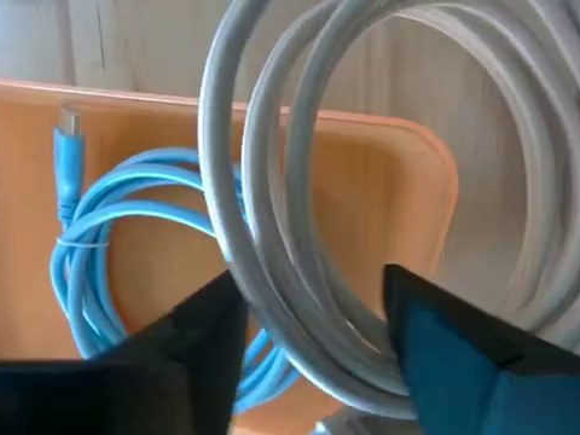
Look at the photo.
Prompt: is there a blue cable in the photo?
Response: yes, there's a coiled blue cable in view.

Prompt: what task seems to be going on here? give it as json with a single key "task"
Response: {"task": "moving a coiled grey cable over or near an orange tray"}

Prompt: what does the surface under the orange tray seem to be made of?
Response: wood or something wood-look

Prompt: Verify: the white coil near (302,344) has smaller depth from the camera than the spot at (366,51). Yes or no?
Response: Yes.

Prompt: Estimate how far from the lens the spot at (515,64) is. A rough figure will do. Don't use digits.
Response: Fifteen centimetres.

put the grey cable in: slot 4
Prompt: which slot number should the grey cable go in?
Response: the grey cable should go in slot 4.

